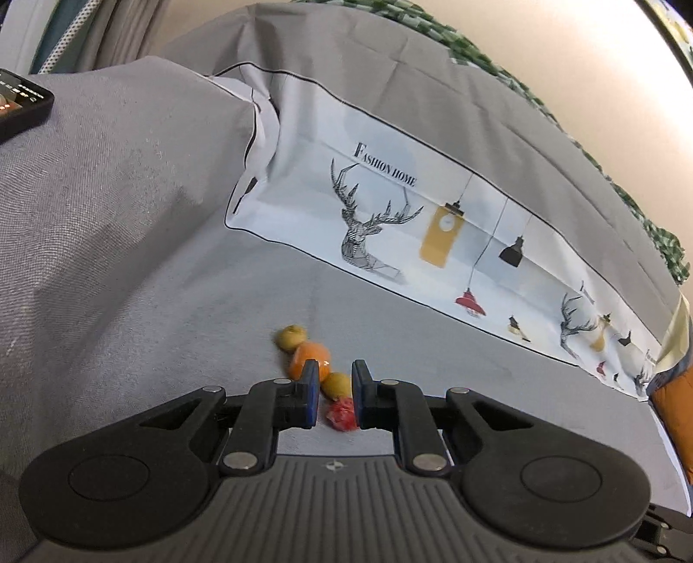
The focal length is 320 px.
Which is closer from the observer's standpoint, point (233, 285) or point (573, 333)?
point (233, 285)

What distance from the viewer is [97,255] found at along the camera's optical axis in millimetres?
120

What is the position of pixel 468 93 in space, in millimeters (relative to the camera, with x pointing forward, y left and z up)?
(500, -250, 376)

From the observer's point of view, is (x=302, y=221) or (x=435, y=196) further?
(x=435, y=196)

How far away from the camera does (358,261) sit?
1.721ft

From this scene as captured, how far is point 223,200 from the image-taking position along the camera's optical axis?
1.151 feet

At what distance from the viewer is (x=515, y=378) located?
0.46 m

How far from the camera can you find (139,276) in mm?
205

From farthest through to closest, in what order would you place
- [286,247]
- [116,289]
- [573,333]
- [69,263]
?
[573,333]
[286,247]
[116,289]
[69,263]

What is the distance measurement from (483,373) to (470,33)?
0.75m

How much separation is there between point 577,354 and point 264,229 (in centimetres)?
84.5

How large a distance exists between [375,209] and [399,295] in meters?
0.17

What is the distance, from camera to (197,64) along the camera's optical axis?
0.46 m

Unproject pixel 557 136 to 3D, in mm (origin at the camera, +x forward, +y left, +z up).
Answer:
(543, -492, 344)

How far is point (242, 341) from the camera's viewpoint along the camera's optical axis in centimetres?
28.5

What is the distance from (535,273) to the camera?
62.5 cm

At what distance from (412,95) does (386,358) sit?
1.507 ft
